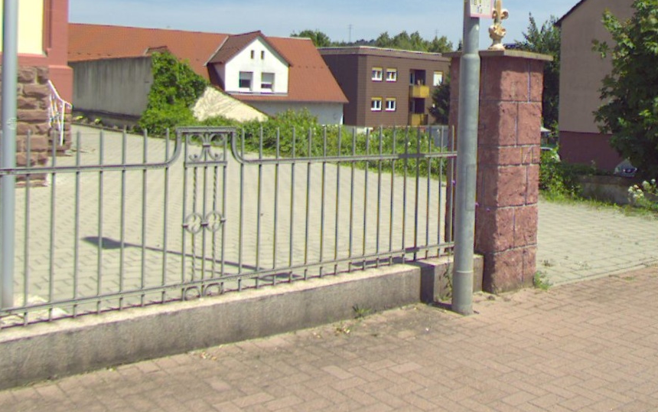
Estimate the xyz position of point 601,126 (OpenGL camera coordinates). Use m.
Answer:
(4.53, 1.26, -12.38)

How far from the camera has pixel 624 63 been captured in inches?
455

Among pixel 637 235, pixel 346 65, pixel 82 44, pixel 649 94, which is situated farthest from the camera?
pixel 346 65

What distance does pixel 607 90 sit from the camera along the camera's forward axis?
12.5 metres

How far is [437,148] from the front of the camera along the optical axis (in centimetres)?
545

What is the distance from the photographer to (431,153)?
5383mm

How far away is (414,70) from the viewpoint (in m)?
77.0

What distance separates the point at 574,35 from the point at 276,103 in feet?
57.0

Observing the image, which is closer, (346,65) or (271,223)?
(271,223)

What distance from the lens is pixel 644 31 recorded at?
37.8ft

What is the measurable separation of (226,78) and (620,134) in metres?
34.2

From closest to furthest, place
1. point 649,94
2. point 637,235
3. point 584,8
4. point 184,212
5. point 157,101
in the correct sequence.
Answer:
point 637,235, point 184,212, point 649,94, point 157,101, point 584,8

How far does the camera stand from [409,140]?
520 cm

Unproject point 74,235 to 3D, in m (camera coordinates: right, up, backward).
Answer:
(-2.44, -0.25, -7.49)

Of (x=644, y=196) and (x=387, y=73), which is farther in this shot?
(x=387, y=73)

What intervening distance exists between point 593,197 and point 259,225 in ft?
17.1

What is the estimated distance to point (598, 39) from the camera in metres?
11.9

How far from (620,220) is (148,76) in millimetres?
21575

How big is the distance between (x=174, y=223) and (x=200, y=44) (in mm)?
39645

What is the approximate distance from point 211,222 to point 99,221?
1.17 m

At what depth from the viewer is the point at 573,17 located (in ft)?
131

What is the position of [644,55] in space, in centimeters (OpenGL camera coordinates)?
(487, 222, -1139)

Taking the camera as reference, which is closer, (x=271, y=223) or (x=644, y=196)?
(x=271, y=223)
